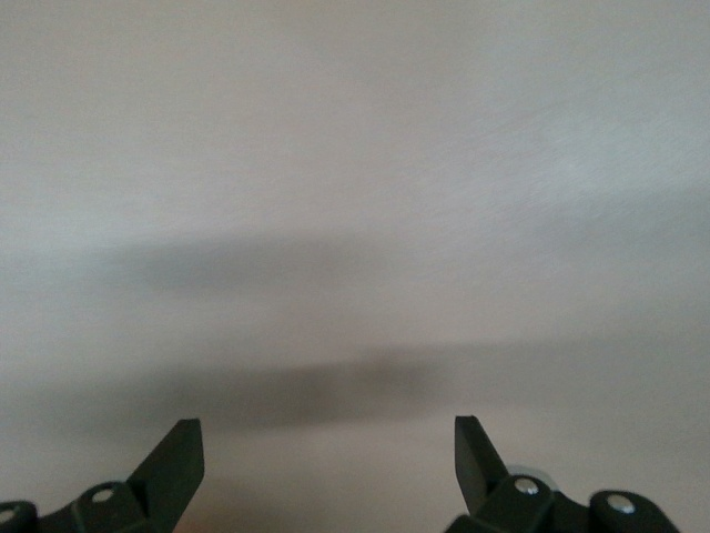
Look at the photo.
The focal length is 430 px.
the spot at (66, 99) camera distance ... 8.4 inches
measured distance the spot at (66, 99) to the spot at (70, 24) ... 1.4 inches
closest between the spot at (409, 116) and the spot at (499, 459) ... the spot at (499, 459)
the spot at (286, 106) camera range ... 8.3 inches
